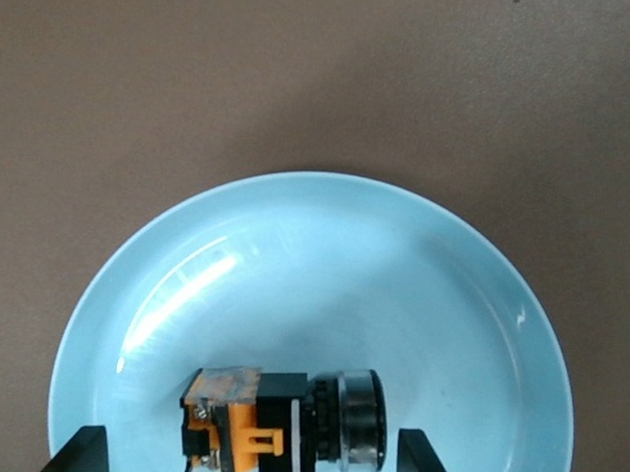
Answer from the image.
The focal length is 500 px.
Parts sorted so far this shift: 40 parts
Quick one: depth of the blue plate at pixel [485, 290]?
about 6.9 inches
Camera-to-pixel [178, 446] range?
about 7.2 inches
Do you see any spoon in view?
No, there is no spoon in view.
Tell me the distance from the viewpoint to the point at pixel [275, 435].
about 5.9 inches
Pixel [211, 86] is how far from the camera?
about 7.3 inches
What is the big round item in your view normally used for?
It is normally used for serving or holding food.
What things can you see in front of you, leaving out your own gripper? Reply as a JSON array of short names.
["light blue plate", "black and orange electrical component with a silver ring", "brown surface"]
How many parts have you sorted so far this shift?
40 parts
